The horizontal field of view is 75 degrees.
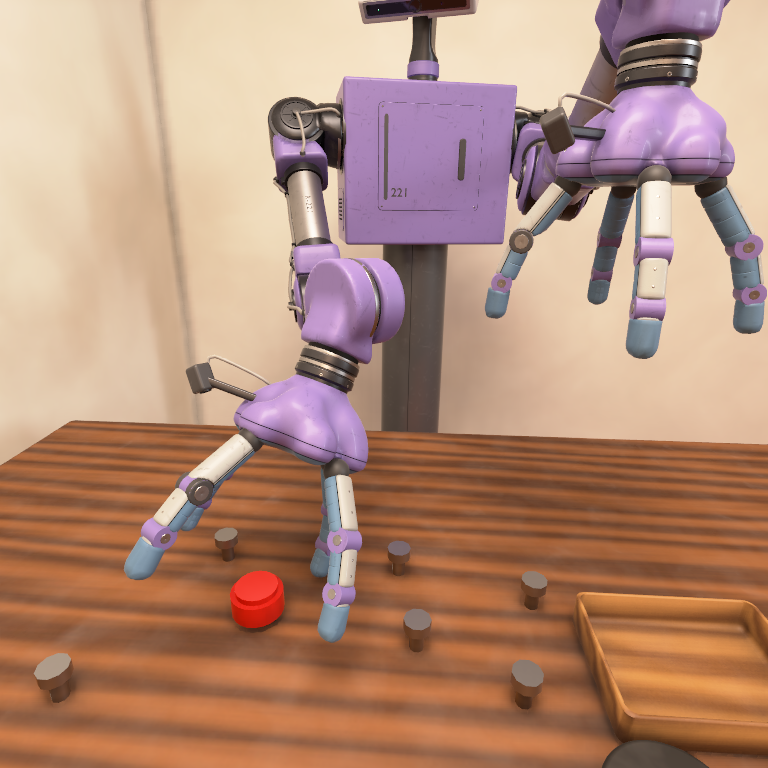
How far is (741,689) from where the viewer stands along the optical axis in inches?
16.91

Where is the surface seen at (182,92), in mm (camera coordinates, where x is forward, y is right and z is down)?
(1518, -613, -886)

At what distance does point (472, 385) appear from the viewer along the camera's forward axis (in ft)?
5.853

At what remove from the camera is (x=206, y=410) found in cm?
187.9

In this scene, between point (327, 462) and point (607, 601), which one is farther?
point (607, 601)

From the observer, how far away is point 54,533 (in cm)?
62.6

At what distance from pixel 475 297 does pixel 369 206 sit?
757mm

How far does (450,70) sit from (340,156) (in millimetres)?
722

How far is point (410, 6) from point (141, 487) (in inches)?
37.52

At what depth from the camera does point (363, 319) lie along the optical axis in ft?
1.504

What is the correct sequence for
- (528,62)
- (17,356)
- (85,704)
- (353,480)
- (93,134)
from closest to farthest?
(85,704) < (353,480) < (17,356) < (93,134) < (528,62)

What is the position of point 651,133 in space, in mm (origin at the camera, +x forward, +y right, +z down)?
(376, 201, -189)

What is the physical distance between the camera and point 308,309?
50.7 cm

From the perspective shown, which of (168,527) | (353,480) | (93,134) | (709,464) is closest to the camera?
(168,527)

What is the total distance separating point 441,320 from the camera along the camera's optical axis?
1170 mm

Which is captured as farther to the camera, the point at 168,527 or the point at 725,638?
the point at 725,638

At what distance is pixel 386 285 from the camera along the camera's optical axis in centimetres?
47.3

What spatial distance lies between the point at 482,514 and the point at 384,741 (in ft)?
1.086

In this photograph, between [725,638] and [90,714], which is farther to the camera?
[725,638]

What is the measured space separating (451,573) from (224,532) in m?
0.265

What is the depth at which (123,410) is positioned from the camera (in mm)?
1396

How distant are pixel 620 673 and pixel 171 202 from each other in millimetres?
1716

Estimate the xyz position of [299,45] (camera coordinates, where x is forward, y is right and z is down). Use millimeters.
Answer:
(1458, -247, -989)
